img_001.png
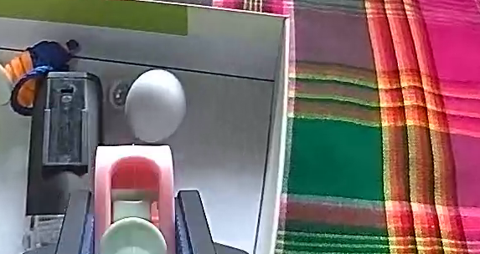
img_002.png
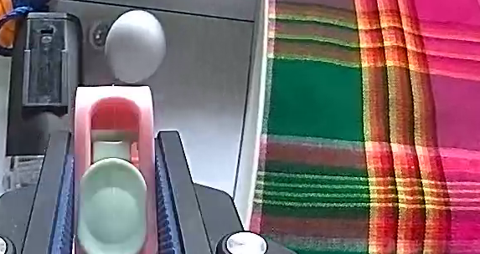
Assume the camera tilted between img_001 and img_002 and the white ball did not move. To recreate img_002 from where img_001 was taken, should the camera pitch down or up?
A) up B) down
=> B
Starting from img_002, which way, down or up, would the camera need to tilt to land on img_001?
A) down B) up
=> B
